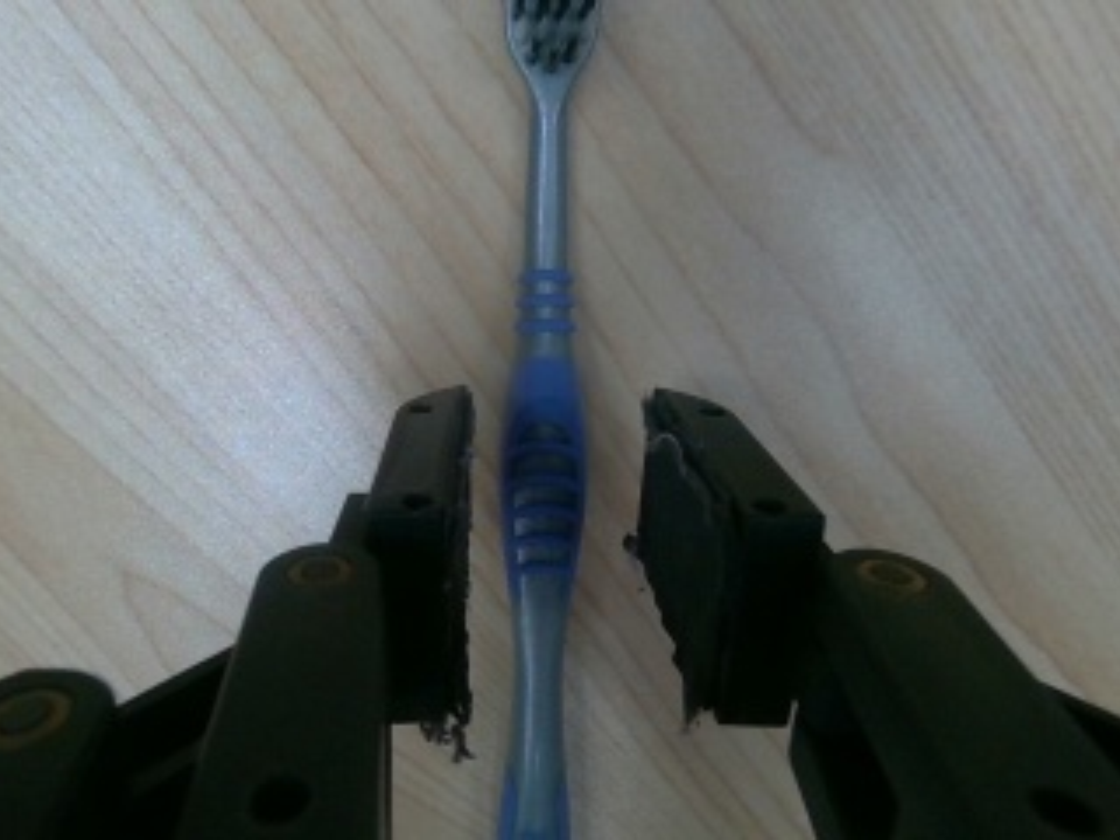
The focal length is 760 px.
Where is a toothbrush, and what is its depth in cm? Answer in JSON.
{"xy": [540, 540], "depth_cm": 11.4}
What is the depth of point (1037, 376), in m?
0.122
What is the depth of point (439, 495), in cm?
7.5
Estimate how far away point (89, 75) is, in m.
0.108
